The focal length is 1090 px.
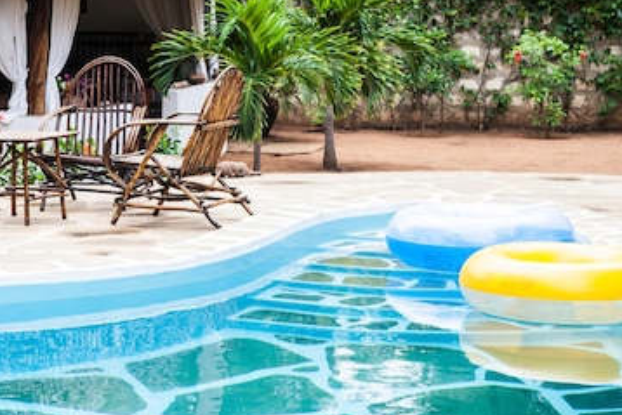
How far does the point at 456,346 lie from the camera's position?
462cm

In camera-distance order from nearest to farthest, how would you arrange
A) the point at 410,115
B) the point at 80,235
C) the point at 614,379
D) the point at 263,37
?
1. the point at 614,379
2. the point at 80,235
3. the point at 263,37
4. the point at 410,115

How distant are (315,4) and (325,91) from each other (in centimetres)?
87

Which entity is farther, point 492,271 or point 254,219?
point 254,219

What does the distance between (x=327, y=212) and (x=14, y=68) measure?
3.76 metres

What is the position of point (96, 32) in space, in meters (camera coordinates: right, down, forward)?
(-2.82, -2.31, 14.14)

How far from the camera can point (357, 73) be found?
365 inches

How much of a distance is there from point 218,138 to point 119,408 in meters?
3.00

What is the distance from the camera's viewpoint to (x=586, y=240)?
6.24m

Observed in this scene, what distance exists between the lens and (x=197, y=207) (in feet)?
22.0

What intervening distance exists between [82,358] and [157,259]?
1.08 metres

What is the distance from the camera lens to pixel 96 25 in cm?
1451

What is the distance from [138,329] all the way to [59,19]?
5527mm

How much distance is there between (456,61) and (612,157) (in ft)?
10.1

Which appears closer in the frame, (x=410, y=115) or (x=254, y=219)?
(x=254, y=219)

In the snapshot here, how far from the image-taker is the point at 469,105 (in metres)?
14.2

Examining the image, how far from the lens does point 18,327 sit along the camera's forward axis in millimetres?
4666

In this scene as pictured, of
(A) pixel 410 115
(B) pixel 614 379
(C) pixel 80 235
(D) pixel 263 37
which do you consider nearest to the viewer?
(B) pixel 614 379

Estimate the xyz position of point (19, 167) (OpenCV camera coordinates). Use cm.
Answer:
(-230, -32, 848)

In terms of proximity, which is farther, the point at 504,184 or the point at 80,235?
the point at 504,184

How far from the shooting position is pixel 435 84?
45.9ft

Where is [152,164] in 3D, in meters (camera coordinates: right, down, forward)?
(-0.98, -0.27, 6.68)

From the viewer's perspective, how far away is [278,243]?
6268 millimetres
